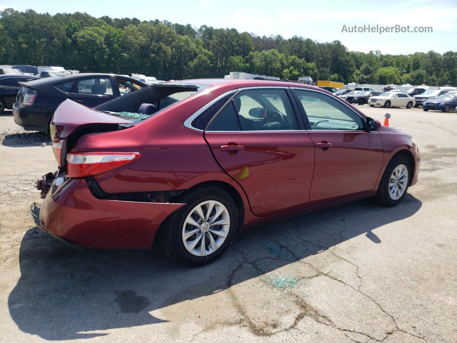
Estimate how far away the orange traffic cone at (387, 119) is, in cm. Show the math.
Endpoints: (387, 113), (385, 126)
True size ≈ 26.0 cm
Size in the image = √((387 − 385)² + (126 − 113)²) = 13 px
Focal length ≈ 360 px
Distance = focal length × true size / size in the image = 360 × 26.0 / 13 = 720.0 cm
